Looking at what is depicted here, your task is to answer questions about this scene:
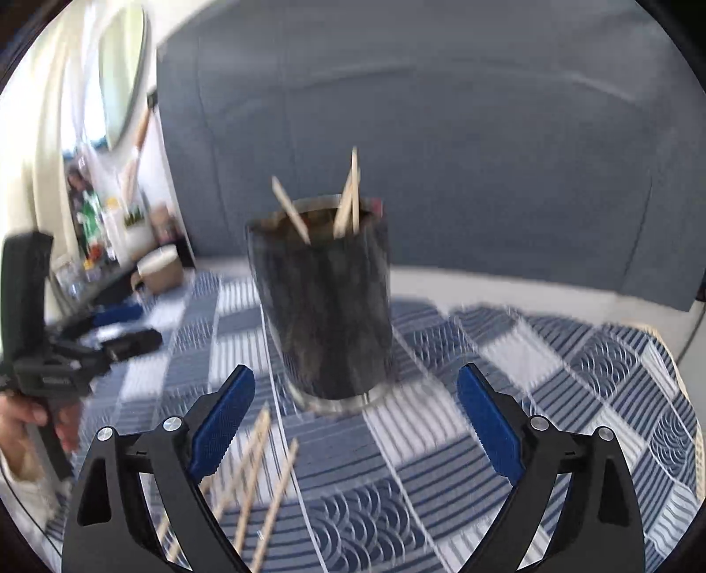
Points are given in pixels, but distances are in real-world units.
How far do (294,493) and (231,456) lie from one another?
69 mm

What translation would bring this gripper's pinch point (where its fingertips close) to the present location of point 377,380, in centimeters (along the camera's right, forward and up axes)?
(2.1, 10.2, -4.0)

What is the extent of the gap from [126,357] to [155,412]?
16.0cm

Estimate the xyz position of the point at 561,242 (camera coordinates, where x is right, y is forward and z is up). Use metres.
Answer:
(0.300, 0.303, 0.074)

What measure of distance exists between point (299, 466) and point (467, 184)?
37.4 centimetres

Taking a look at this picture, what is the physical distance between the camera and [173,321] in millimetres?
386

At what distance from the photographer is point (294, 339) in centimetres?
19.5

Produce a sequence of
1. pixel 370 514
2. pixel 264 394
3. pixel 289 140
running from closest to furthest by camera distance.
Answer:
pixel 370 514 → pixel 264 394 → pixel 289 140

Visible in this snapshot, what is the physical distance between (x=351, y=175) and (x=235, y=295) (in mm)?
315

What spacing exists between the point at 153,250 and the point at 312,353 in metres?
0.611

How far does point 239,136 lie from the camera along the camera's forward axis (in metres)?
0.398

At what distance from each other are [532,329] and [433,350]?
0.127 meters

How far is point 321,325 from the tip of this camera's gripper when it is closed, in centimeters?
6.0

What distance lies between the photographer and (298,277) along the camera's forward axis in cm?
16.3

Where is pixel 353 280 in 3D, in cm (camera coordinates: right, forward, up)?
(0.0, 17.2, 0.8)

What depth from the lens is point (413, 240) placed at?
0.397m

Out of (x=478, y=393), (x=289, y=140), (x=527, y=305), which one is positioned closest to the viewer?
(x=478, y=393)

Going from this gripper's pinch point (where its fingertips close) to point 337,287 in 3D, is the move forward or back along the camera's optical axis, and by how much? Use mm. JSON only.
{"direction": "forward", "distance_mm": 41}

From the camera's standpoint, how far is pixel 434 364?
26.7cm

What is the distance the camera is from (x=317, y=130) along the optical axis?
0.351 meters

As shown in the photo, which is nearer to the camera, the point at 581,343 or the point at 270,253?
the point at 270,253

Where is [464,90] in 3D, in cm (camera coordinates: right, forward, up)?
(14.1, 25.1, 25.6)

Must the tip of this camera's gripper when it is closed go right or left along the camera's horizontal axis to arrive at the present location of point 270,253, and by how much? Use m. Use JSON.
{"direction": "left", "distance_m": 0.050}

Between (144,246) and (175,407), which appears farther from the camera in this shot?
(144,246)

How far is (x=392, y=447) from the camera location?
19.5cm

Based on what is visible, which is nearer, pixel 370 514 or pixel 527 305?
pixel 370 514

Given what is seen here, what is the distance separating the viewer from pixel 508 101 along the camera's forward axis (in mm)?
235
